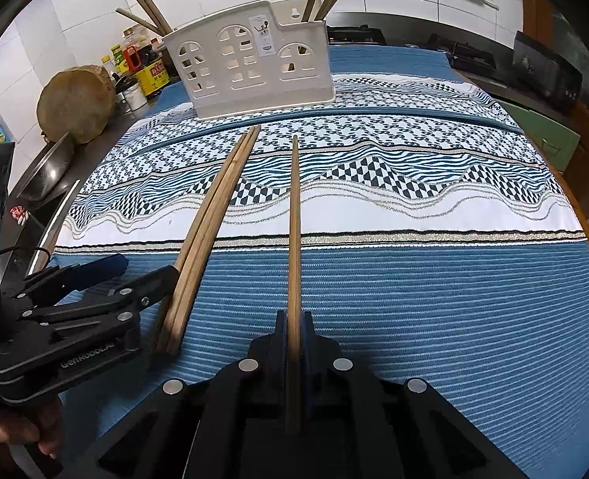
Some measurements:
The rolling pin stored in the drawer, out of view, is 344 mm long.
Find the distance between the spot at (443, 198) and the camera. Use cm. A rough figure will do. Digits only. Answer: 16
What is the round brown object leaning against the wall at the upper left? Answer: A round wooden chopping board
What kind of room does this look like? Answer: A kitchen
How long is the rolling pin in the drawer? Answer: 344 mm
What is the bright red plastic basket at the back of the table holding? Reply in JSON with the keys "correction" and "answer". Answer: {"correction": "The basket is not bright red; it is a pale, whitish grey.", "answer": "It holds several thin sticks that poke out of the top."}
